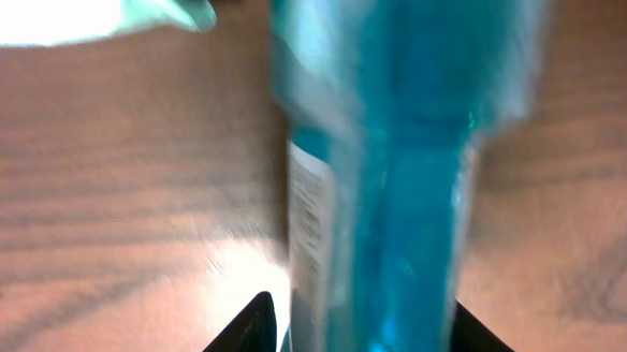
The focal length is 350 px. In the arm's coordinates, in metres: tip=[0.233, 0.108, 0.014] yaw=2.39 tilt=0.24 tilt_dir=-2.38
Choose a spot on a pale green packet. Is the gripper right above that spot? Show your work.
Pale green packet: at (39, 22)
Spot straight below the gripper: (339, 275)
Offset right in the picture ≈ -0.089 m
Offset up in the picture ≈ 0.082 m
Picture right, in the arm's axes = (cos(yaw), sin(yaw)) = (cos(2.39), sin(2.39)) = (-0.731, 0.683)
Picture up, in the arm's axes = (-sin(yaw), cos(yaw)) = (-0.683, -0.731)
Move = offset right × picture right + offset up × picture up = -0.089 × (-0.731, 0.683) + 0.082 × (-0.683, -0.731) = (0.009, -0.121) m
Target = tip + move = (0.233, 0.108) + (0.009, -0.121) = (0.242, -0.013) m
Length of the move = √(0.009² + (-0.121)²) = 0.121 m
Lined up (within 0.02 m)? 0.121 ≥ 0.02, so no
